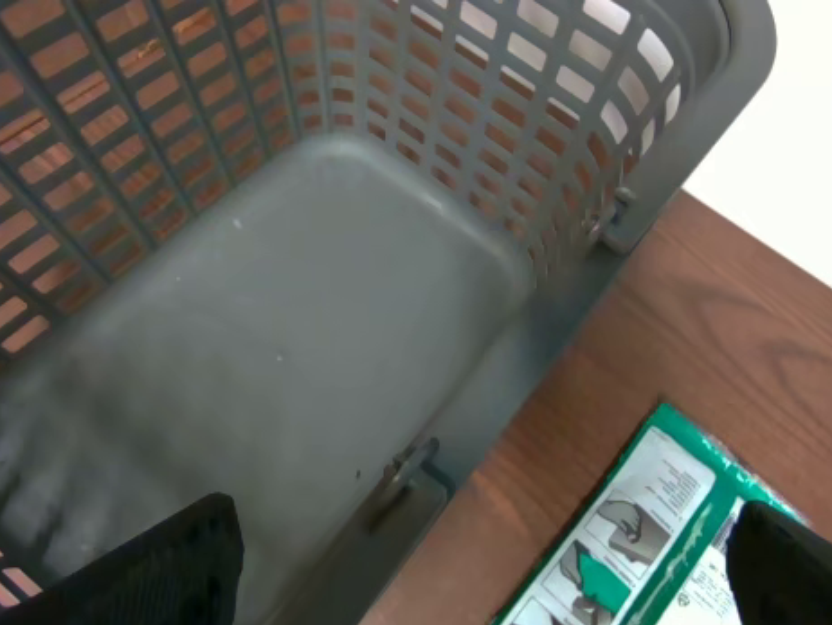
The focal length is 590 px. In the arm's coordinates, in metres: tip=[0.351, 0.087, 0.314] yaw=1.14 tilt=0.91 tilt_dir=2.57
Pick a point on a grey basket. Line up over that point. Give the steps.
Grey basket: pixel (346, 316)
Where the gripper would land: (395, 584)
Offset right in the picture ≈ -0.051 m
Offset up in the picture ≈ 0.188 m
Picture right, in the arm's axes = (cos(yaw), sin(yaw)) = (cos(1.14), sin(1.14)) = (0.418, 0.909)
Picture up, in the arm's axes = (-sin(yaw), cos(yaw)) = (-0.909, 0.418)
Move = offset right × picture right + offset up × picture up = -0.051 × (0.418, 0.909) + 0.188 × (-0.909, 0.418) = (-0.192, 0.032) m
New position = tip + move = (0.351, 0.087) + (-0.192, 0.032) = (0.159, 0.119) m
Distance to move = √((-0.192)² + 0.032²) = 0.195 m
Already lined up (within 0.02 m)? 0.195 ≥ 0.02, so no
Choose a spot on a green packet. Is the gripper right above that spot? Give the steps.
Green packet: pixel (625, 588)
Where the gripper would land: (395, 584)
Offset right in the picture ≈ 0.153 m
Offset up in the picture ≈ -0.001 m
Picture right, in the arm's axes = (cos(yaw), sin(yaw)) = (cos(1.14), sin(1.14)) = (0.418, 0.909)
Picture up, in the arm's axes = (-sin(yaw), cos(yaw)) = (-0.909, 0.418)
Move = offset right × picture right + offset up × picture up = 0.153 × (0.418, 0.909) + (-0.001) × (-0.909, 0.418) = (0.065, 0.139) m
New position = tip + move = (0.351, 0.087) + (0.065, 0.139) = (0.416, 0.226) m
Distance to move = √(0.065² + 0.139²) = 0.153 m
Lined up (within 0.02 m)? 0.153 ≥ 0.02, so no
